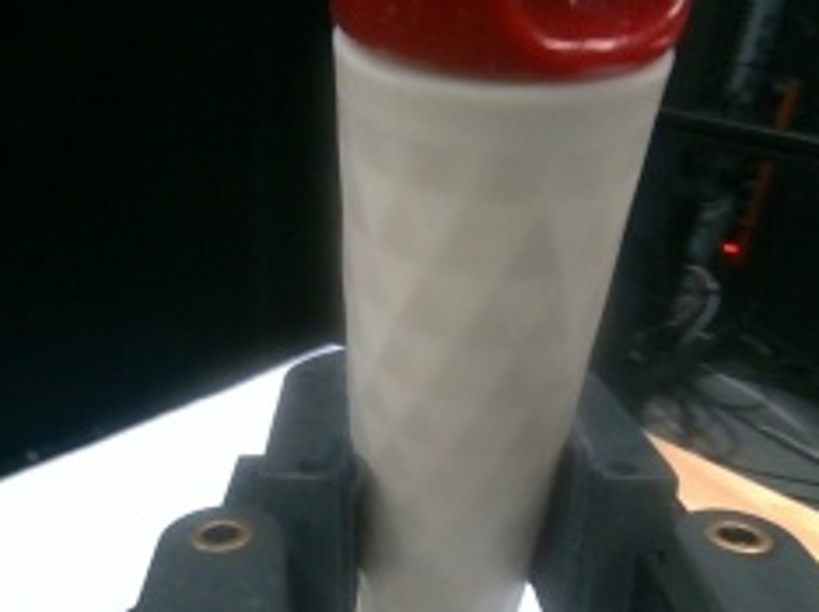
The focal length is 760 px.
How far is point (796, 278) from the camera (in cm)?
176.7
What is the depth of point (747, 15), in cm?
162.8
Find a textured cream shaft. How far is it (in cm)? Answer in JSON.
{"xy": [491, 169], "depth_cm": 5.7}
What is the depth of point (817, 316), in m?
1.73
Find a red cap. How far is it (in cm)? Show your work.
Position in the image: (495, 26)
Opposite edges: (341, 26), (680, 26)
Apparent span = 680 - 341 = 339 px
Real span ≈ 2.4 cm
Depth = focal length · real span / apparent span = 760 · 2.4 / 339 = 5.4 cm
